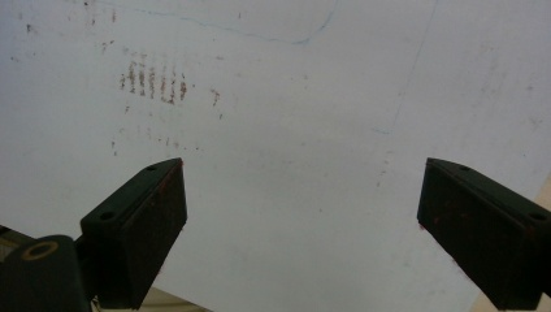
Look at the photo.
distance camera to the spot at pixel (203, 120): 27 centimetres.
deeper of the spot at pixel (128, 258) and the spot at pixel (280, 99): The spot at pixel (280, 99).
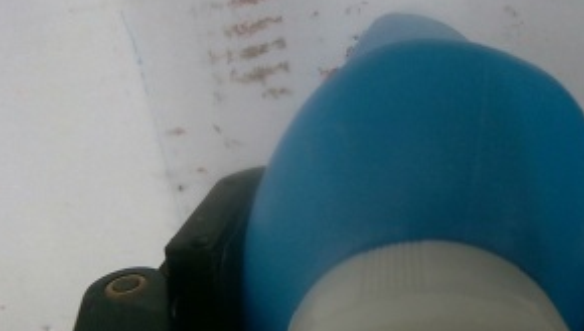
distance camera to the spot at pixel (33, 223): 28 centimetres.
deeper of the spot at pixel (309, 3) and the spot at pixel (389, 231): The spot at pixel (309, 3).
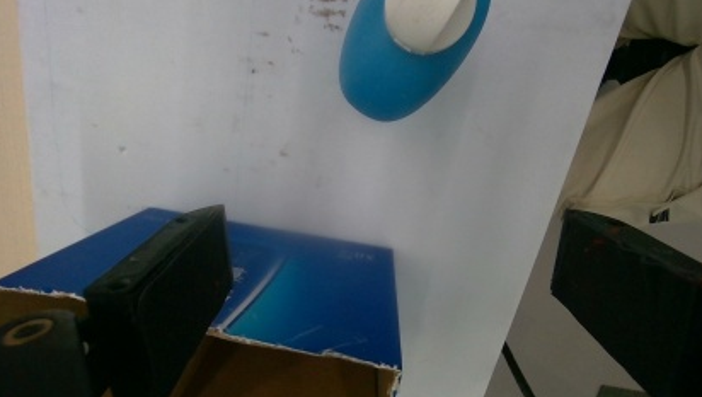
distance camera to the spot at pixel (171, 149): 35 centimetres.
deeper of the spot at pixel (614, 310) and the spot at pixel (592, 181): The spot at pixel (592, 181).
